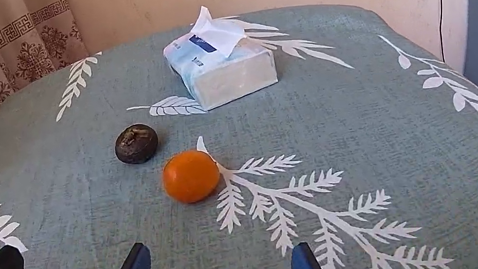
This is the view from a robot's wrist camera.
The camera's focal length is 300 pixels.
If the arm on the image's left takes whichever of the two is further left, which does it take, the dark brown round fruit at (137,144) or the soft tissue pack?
the dark brown round fruit

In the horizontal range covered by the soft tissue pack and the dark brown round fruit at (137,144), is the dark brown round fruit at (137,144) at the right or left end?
left

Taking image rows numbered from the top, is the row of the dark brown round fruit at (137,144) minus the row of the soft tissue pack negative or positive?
positive

